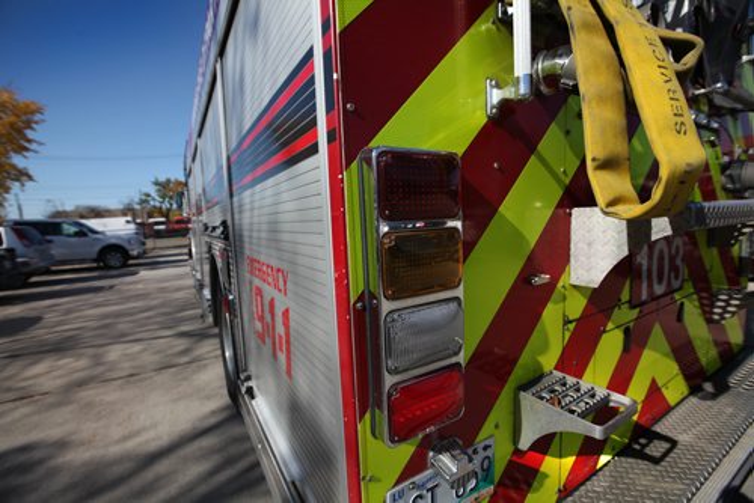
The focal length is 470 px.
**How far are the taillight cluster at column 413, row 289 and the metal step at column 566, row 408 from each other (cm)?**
From the taillight cluster at column 413, row 289 to the metal step at column 566, row 408 it is 47.5 cm.

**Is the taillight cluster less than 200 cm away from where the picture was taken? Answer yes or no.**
yes

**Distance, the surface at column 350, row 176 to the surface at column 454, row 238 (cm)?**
The straight-line distance between the surface at column 350, row 176 and the surface at column 454, row 238 is 22.3 cm.

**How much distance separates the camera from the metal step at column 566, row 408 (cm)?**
The metal step at column 566, row 408 lies at roughly 102.2 cm from the camera.

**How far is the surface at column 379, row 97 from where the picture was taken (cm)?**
Relative to the camera, the surface at column 379, row 97 sits at a depth of 82.6 cm.

